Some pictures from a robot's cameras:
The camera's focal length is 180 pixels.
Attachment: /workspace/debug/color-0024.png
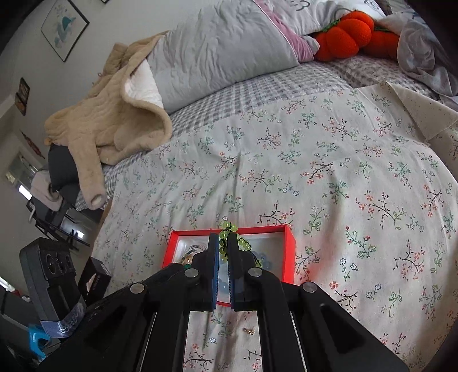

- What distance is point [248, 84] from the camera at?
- 56.9 centimeters
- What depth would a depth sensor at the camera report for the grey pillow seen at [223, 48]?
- 47.8 centimeters
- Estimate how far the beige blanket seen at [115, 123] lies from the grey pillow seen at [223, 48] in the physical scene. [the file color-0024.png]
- 72.0 centimeters
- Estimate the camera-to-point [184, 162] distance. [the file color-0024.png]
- 48.3 centimeters
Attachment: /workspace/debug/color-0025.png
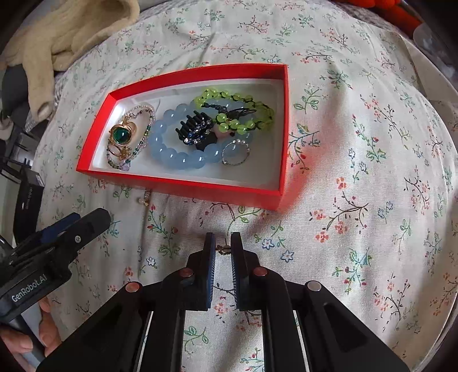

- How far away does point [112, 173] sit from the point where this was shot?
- 10.9 centimeters
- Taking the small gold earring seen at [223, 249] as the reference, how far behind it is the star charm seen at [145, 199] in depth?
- 3.2 centimeters
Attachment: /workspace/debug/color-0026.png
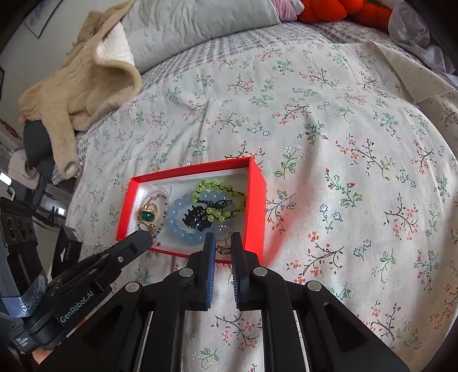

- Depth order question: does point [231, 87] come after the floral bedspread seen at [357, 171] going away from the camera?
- yes
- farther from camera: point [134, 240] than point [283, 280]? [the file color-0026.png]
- yes
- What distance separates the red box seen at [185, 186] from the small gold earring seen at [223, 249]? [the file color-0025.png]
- 6.3 centimeters
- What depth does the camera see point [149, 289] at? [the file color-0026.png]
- 6.9 centimeters
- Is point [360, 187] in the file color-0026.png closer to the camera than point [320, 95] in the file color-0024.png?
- yes
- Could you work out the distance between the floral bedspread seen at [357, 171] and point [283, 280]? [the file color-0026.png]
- 16.9 centimeters
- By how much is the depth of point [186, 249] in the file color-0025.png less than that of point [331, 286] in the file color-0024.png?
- 2.1 centimeters
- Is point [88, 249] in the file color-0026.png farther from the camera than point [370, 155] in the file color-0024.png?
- yes
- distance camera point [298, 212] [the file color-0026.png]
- 17.3 centimeters
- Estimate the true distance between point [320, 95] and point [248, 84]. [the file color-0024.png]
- 33.8 centimeters
